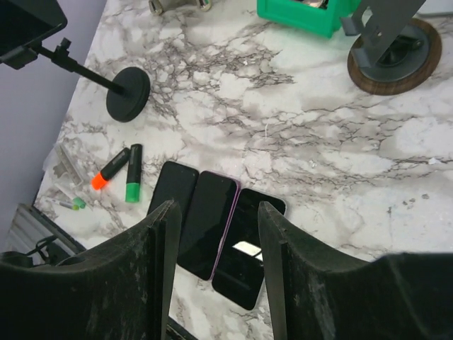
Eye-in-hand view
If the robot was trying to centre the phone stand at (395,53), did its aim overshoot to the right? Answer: no
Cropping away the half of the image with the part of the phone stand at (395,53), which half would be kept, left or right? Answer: left
